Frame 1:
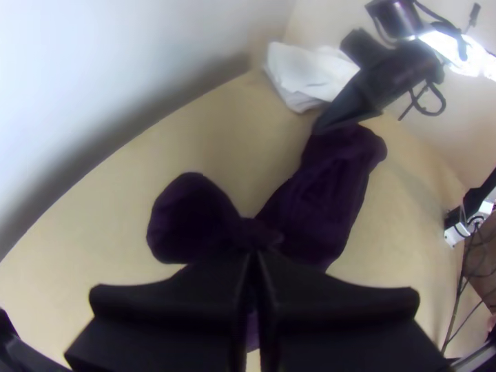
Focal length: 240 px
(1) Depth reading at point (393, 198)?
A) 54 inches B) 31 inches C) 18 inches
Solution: C
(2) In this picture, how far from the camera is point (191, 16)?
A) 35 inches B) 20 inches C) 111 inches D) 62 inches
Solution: B
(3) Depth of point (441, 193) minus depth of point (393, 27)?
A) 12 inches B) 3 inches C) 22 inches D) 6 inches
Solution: A
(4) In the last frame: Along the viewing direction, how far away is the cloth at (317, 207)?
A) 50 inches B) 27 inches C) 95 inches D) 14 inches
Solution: D
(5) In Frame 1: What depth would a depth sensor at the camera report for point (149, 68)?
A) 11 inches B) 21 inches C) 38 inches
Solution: B
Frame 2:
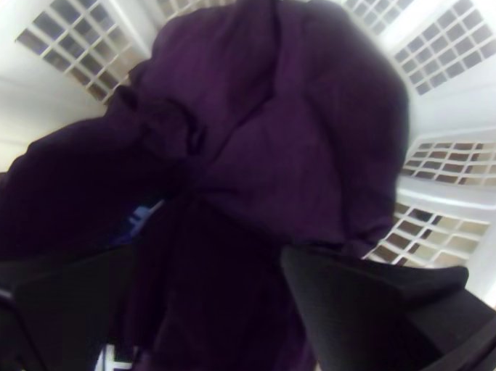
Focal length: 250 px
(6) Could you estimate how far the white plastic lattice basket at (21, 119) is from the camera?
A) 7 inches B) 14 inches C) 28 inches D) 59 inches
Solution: A
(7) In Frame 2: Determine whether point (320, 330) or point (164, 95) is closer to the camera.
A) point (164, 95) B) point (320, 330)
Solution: B
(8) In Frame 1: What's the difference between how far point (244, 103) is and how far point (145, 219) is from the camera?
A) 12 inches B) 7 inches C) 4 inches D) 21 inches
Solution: B
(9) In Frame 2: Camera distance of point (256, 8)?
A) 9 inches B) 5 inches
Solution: A
